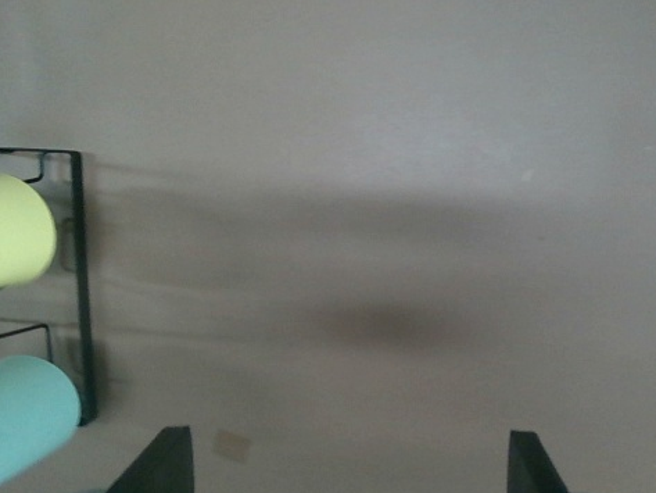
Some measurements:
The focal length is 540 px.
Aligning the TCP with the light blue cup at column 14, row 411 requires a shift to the left.
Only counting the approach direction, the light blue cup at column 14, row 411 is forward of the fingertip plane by 0.158 m.
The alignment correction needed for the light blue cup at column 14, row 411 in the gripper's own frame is 0.219 m left and 0.060 m down.
